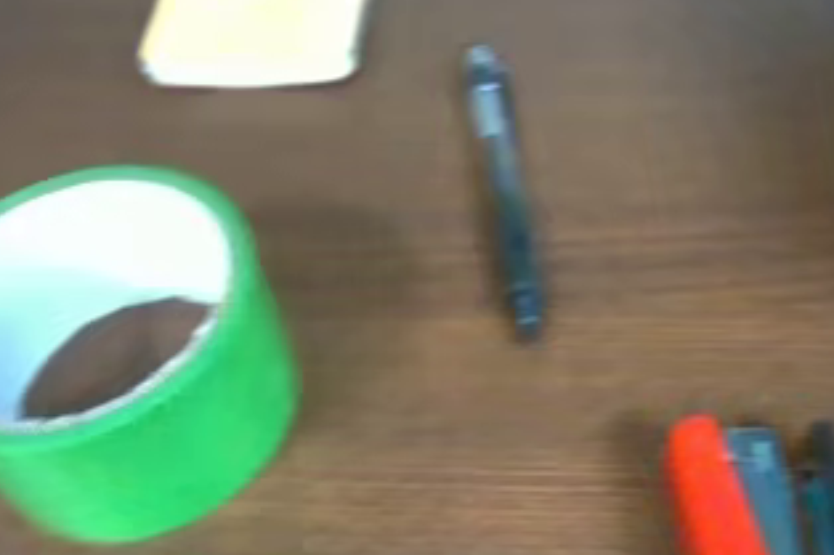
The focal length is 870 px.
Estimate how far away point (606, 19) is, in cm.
34.4
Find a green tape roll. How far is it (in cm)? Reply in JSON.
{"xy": [115, 237], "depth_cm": 24.4}
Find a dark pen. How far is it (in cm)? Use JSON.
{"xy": [487, 73], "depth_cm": 32.0}
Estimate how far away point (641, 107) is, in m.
0.31
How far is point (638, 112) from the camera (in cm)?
31.1
